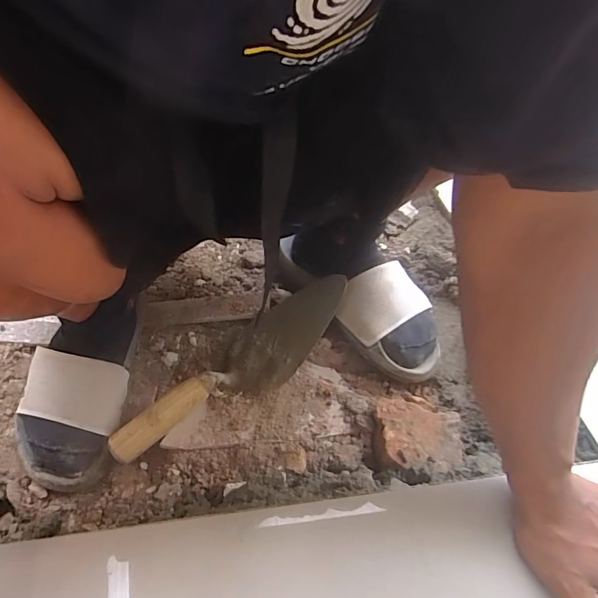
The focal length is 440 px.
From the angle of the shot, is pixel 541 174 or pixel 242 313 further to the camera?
pixel 242 313

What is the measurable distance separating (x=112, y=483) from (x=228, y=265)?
0.326 m

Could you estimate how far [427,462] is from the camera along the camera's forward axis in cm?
41.7

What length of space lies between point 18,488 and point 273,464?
25.7 cm

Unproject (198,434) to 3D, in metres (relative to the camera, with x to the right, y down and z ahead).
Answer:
(-0.105, 0.142, 0.425)

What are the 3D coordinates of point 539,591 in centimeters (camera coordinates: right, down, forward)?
(18.0, 22.4, 33.0)

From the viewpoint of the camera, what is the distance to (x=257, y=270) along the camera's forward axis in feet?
1.987

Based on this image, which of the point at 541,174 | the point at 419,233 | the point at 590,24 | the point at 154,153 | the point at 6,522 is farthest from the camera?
the point at 419,233

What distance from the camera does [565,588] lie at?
0.322 metres

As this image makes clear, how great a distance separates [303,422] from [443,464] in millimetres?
138

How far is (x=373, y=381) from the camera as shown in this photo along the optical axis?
0.498 meters

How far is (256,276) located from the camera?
1.973 ft

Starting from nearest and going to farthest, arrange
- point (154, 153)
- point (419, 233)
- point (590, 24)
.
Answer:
point (590, 24) < point (154, 153) < point (419, 233)

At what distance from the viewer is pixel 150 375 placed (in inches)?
19.16

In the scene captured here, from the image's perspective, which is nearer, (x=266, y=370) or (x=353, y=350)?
(x=266, y=370)

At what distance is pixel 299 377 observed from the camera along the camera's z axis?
0.489 metres

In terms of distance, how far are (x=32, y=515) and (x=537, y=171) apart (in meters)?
0.464

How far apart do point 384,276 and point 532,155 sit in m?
0.316

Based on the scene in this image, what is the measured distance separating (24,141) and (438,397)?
0.461m

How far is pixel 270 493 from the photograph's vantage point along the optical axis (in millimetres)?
367

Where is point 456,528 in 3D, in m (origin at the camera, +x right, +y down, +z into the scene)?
(0.146, 0.219, 0.408)

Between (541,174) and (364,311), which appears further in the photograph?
(364,311)

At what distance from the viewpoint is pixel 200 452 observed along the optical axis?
0.415 meters
